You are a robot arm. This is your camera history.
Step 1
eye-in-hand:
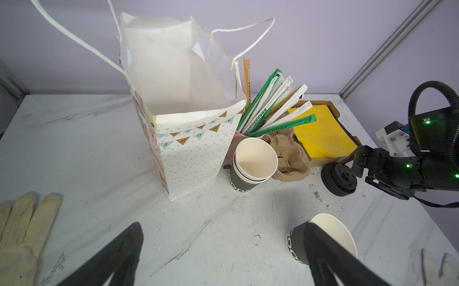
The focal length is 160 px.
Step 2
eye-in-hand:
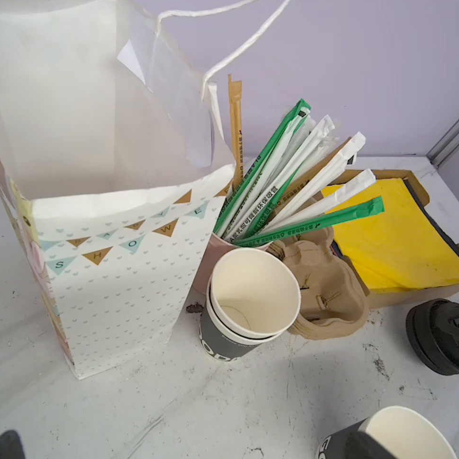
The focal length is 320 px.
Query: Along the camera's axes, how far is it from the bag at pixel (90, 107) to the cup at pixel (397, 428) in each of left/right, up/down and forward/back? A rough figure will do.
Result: 301 millimeters right, then 299 millimeters down, then 31 millimeters back
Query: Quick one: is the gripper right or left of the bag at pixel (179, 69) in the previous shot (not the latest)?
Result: right
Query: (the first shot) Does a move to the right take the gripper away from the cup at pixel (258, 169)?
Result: no
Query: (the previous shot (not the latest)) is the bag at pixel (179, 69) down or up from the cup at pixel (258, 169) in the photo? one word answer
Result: up
